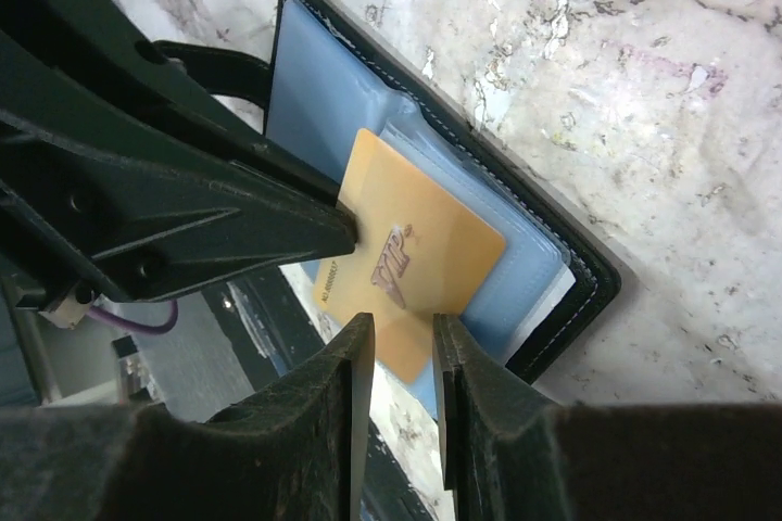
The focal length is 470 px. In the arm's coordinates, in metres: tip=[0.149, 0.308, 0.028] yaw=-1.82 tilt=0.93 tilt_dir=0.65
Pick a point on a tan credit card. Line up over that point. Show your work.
Tan credit card: at (415, 270)
Spot straight below the gripper: (422, 314)
Offset right in the picture ≈ -0.001 m
Offset up in the picture ≈ 0.015 m
Picture right, in the arm's axes = (cos(yaw), sin(yaw)) = (cos(-1.82), sin(-1.82)) = (-0.247, -0.969)
Picture up, in the arm's axes = (-sin(yaw), cos(yaw)) = (0.969, -0.247)
Move = offset right · picture right + offset up · picture up = -0.001 · (-0.247, -0.969) + 0.015 · (0.969, -0.247) = (0.015, -0.003) m
Goal = tip + move = (0.149, 0.308) + (0.015, -0.003) = (0.164, 0.305) m
Distance to move = √(0.015² + (-0.003)²) = 0.015 m
Lined up before the move (within 0.02 m)? 0.015 < 0.02, so yes
